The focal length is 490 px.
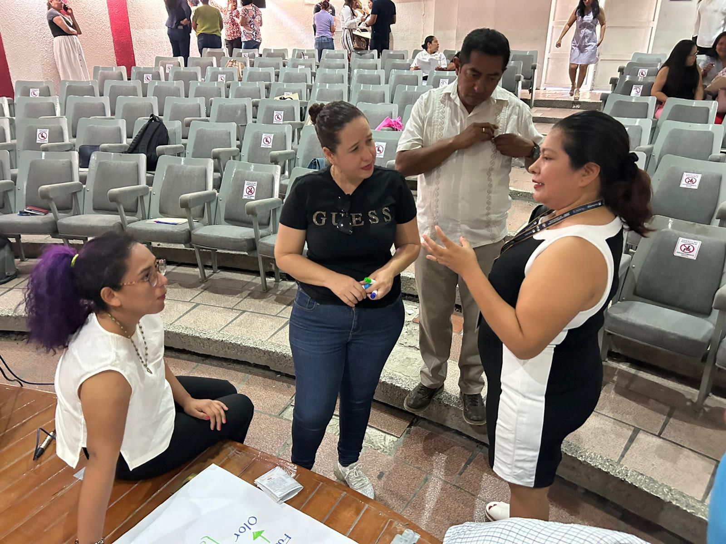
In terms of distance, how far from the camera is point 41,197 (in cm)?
354

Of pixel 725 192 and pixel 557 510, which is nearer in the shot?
pixel 557 510

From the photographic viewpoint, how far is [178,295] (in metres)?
3.29

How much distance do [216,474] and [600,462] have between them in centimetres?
135

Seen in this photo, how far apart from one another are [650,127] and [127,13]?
417 inches

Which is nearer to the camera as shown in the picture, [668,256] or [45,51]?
[668,256]

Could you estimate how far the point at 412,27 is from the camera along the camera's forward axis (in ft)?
33.8

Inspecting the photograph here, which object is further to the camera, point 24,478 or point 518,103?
point 518,103

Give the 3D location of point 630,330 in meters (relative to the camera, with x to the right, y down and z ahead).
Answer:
(1.19, 0.26, 2.18)

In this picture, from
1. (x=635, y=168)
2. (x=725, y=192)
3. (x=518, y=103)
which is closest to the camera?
(x=635, y=168)

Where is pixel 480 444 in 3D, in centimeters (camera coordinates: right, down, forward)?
(51, 74, 211)

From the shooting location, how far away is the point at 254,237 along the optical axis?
125 inches

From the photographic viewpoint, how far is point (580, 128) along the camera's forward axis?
1036mm

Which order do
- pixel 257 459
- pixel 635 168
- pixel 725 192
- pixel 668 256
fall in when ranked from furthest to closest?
pixel 725 192 > pixel 668 256 > pixel 257 459 > pixel 635 168

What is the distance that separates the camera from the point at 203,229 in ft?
10.8

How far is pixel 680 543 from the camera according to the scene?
1645 mm

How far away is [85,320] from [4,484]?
62cm

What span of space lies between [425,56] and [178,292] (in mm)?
5166

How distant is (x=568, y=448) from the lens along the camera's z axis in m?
1.85

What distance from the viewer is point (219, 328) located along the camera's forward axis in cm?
287

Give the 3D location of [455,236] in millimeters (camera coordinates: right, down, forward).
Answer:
(329, -125, 1740)

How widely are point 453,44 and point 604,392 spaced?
30.8 ft

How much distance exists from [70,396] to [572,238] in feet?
3.96
